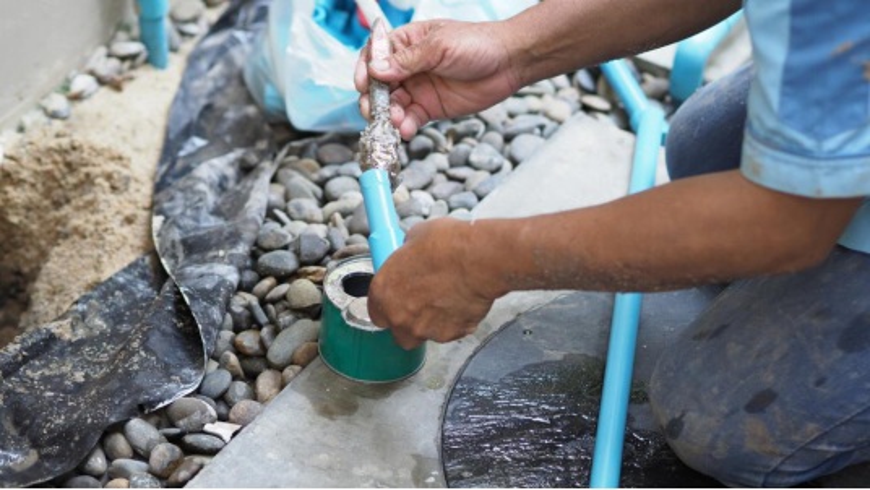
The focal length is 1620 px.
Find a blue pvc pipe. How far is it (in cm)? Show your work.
Position in the image: (380, 216)
Endpoints: (374, 169), (385, 260)
Apparent size = √((385 - 374)² + (260 - 169)²) = 92 px
Actual size ≈ 6.6 cm
Depth = focal length × actual size / apparent size = 1620 × 6.6 / 92 = 116.2 cm
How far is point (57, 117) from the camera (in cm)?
148.8
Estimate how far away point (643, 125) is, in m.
1.515
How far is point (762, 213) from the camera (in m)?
0.962
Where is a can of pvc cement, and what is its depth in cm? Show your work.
Position in the image: (359, 330)
Endpoints: (331, 268), (385, 382)
Apparent size = √((385 - 331)² + (382 - 268)²) = 126 px
Actual size ≈ 9.4 cm
Depth = focal length × actual size / apparent size = 1620 × 9.4 / 126 = 120.9 cm
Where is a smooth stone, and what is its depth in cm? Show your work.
Position in the image: (291, 343)
Endpoints: (270, 362), (318, 322)
Apparent size = √((318 - 270)² + (362 - 322)²) = 62 px
Actual size ≈ 5.0 cm
Depth = focal length × actual size / apparent size = 1620 × 5.0 / 62 = 130.6 cm
